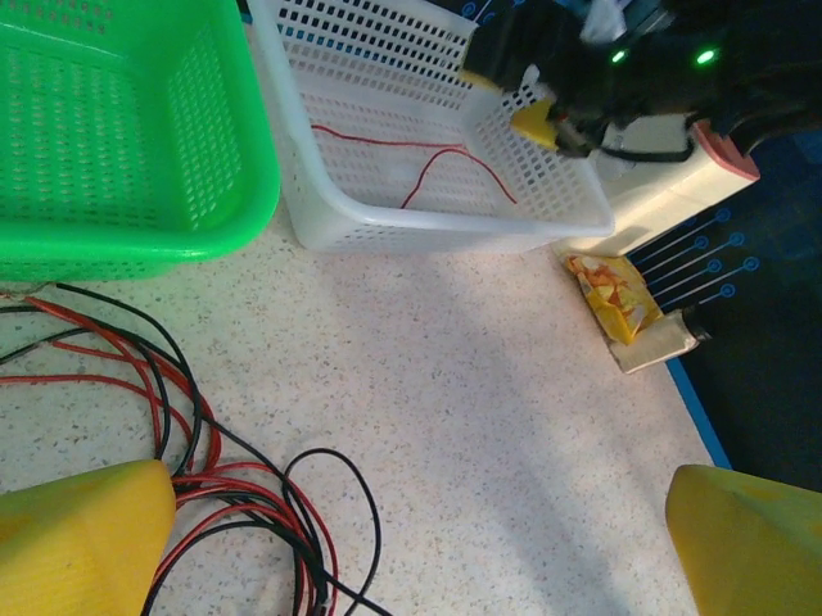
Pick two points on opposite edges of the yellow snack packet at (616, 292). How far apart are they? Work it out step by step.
Physical size: about 10.1 cm
Edge pixels: (596, 257), (639, 331)
Size in the image = sqrt((639 - 596)^2 + (331 - 257)^2) = 86 px
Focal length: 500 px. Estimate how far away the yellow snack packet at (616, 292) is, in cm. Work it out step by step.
Distance = focal length * physical size / size in the image = 500 * 10.1 / 86 = 58.7 cm
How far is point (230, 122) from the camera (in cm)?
31.2
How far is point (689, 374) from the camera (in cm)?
69.1
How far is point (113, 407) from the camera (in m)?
0.280
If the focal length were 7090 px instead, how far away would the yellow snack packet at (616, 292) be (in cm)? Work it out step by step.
Distance = focal length * physical size / size in the image = 7090 * 10.1 / 86 = 832.7 cm
